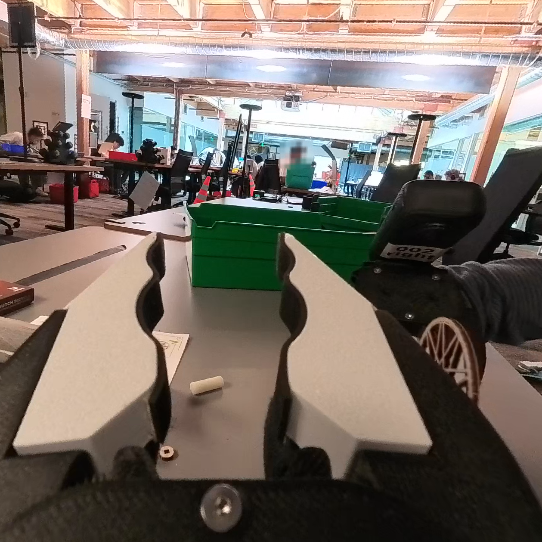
What distance is the spot at (56, 133) from the camera at, in centimetres? Reply in plain English.

The depth is 297.2 centimeters.

What's the distance to the spot at (4, 341) from the camera position, in centimetres? Reply in plain English.

I'd say 21.7 centimeters.

How far back from the lens is the spot at (173, 490), in centimetres? Reply in plain English.

Looks like 5.0 centimeters.

What distance is the spot at (115, 540) from the camera at, in centimetres? Reply in plain English.

4.4 centimeters, roughly.

Between the spot at (56, 133) and the spot at (173, 490), how far is it, in centimetres? Reply in plain English.

That's roughly 376.9 centimeters.

